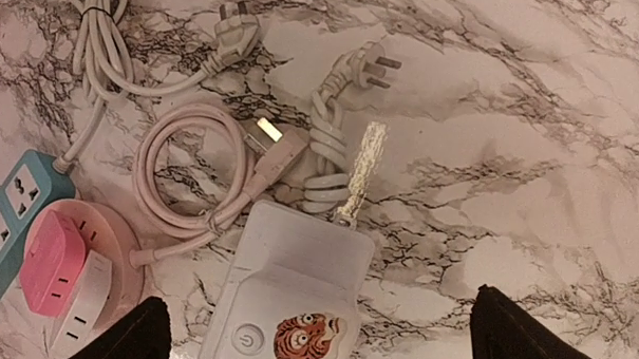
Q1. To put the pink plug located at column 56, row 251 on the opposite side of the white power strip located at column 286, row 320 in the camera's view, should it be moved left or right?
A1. Right

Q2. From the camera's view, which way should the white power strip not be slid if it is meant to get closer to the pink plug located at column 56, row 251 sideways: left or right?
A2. Right

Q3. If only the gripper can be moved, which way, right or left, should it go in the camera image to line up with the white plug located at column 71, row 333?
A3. Left

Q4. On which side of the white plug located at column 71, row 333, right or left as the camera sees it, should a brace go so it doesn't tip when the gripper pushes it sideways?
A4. Left

